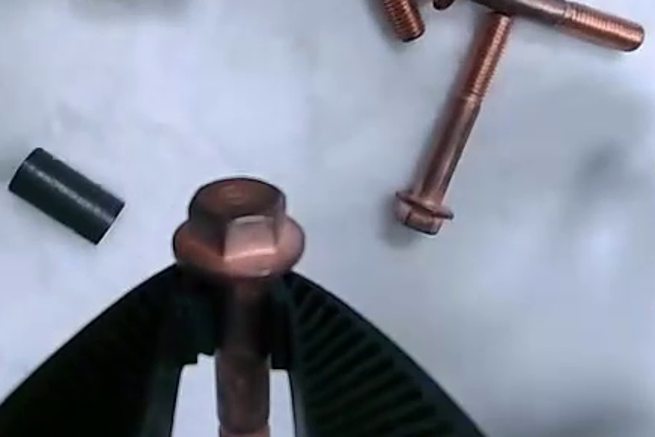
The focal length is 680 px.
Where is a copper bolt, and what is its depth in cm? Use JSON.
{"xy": [422, 210], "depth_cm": 23.3}
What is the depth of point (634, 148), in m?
0.238
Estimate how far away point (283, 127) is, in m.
0.235
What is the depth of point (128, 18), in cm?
22.6
